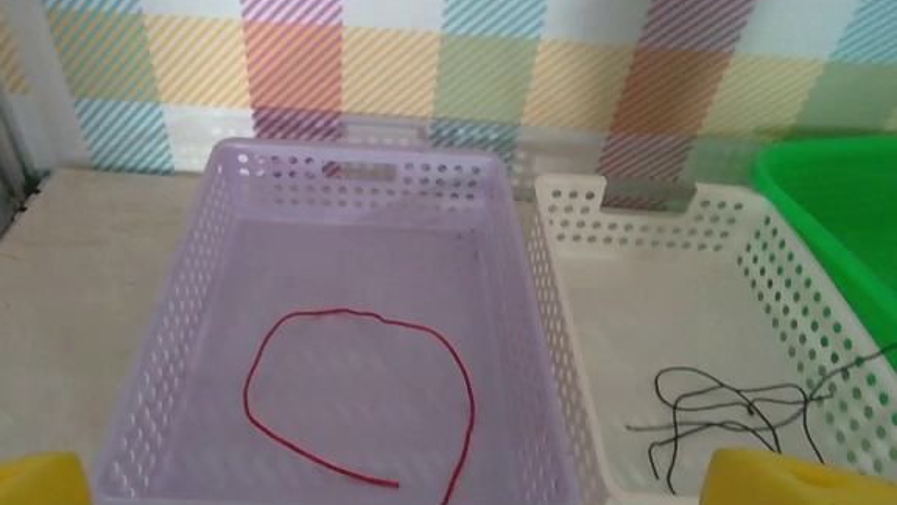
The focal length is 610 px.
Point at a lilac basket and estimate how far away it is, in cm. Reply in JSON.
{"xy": [396, 234], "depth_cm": 58.0}
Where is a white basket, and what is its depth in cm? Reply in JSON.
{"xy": [712, 289], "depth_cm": 54.7}
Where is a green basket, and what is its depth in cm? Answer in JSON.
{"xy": [832, 187], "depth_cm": 58.2}
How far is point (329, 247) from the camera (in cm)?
56.2
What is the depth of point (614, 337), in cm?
50.0
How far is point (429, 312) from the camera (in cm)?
51.0
